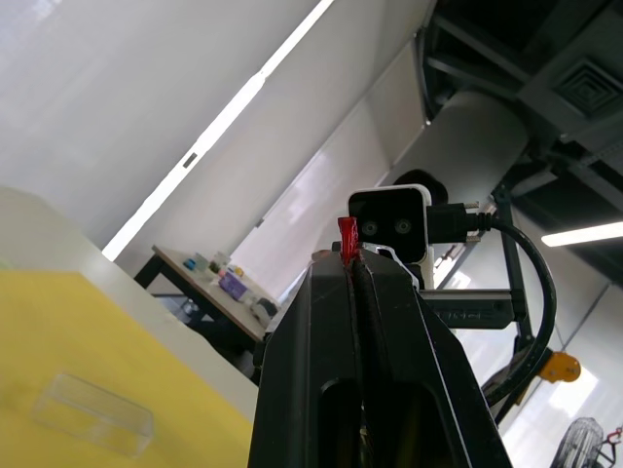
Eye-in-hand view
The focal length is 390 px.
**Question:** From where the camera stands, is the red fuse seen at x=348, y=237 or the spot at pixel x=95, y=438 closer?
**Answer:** red fuse seen at x=348, y=237

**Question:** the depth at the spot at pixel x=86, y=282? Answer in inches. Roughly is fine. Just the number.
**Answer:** 23

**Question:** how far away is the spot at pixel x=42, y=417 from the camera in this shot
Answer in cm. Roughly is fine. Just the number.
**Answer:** 29

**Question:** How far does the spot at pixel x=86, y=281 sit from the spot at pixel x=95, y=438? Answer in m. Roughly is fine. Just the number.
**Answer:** 0.33

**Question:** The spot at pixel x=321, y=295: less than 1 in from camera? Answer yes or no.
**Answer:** No.

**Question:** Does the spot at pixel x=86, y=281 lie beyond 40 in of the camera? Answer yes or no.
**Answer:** No.

